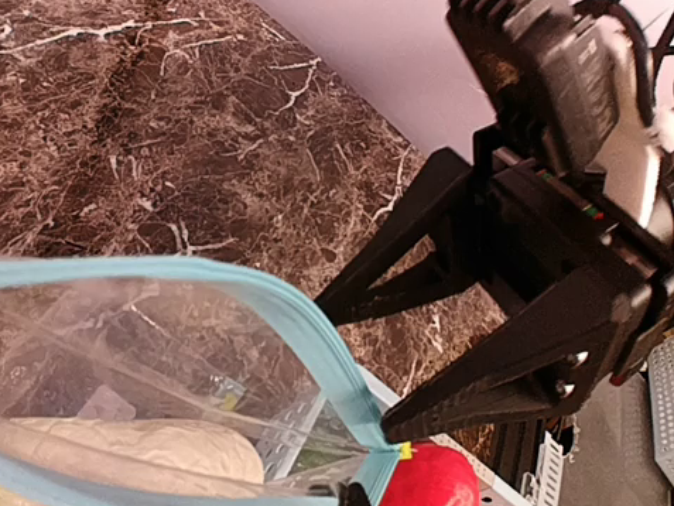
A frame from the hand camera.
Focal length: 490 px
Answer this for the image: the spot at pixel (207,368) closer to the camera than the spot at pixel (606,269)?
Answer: Nope.
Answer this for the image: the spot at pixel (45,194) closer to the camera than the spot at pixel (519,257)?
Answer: Nope.
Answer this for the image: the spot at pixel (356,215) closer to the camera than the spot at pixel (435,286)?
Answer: Nope.
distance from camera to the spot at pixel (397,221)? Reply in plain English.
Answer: That's 6.9 in.
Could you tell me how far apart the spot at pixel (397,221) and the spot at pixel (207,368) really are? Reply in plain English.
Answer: It comes to 7.6 in.
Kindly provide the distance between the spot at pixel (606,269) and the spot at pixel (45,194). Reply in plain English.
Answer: The distance is about 13.0 in.
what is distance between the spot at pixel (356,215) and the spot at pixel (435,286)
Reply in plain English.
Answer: 11.8 in or so.
